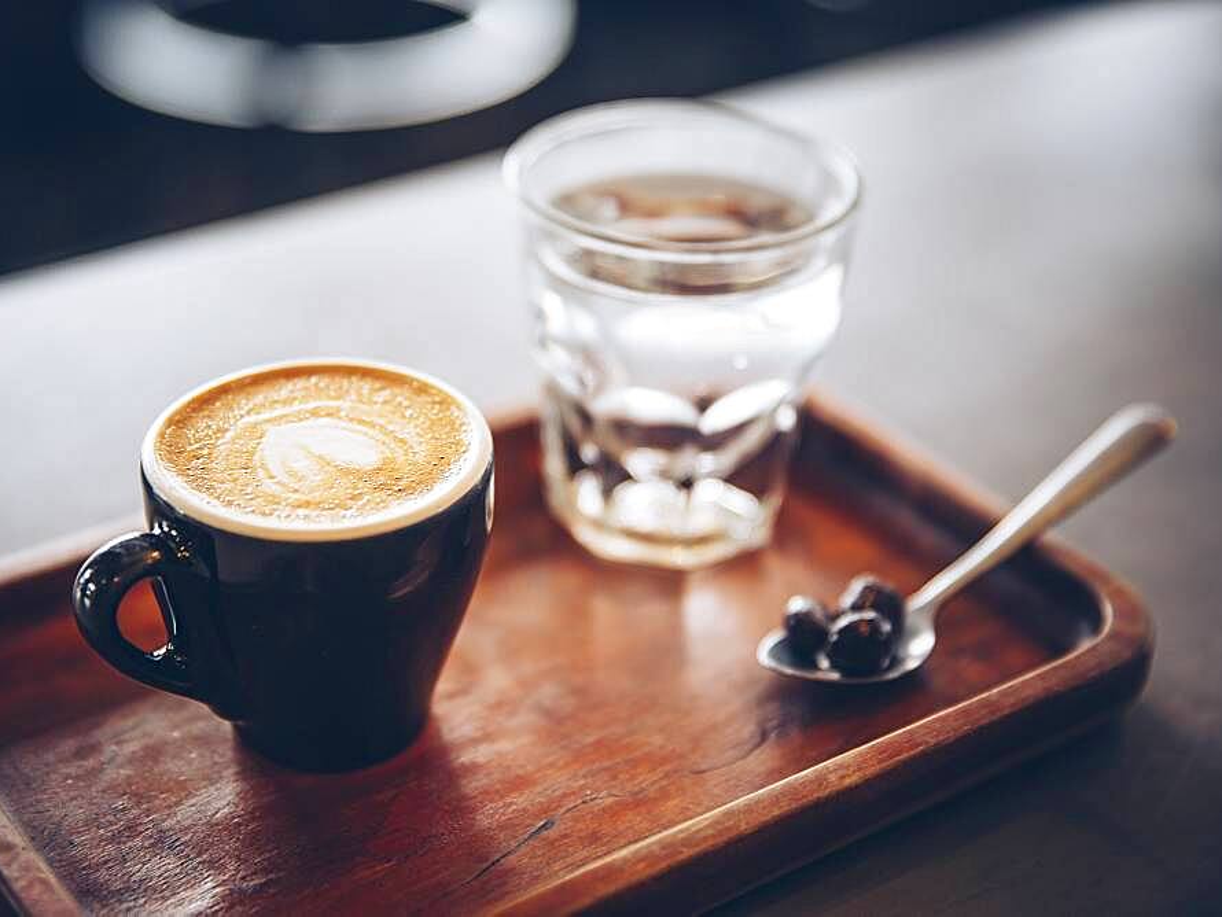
**Question:** Looking at the black espresso cup at pixel column 300, row 600, how wide is it (m)? Use a full sentence.
**Answer:** Measured across, the black espresso cup at pixel column 300, row 600 comes to 0.072 metres.

**Question:** The cup handle at pixel column 107, row 599 — how wide is it in reality (m)? Use a full sentence.
**Answer:** The cup handle at pixel column 107, row 599 is approximately 0.022 metres in width.

**Question:** Does the drinking glass at pixel column 677, row 327 measure wider than 0.05 metres across? Yes or no?
**Answer:** yes

